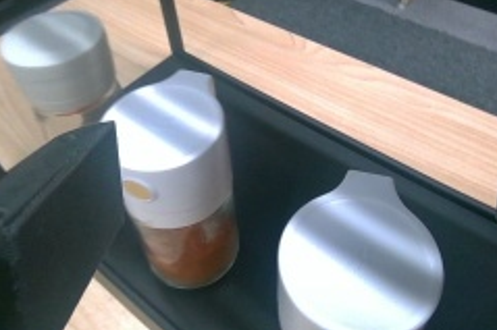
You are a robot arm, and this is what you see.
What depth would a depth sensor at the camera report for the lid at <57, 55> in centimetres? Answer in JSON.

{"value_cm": 24.6}

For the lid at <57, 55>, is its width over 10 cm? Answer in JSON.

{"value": false}

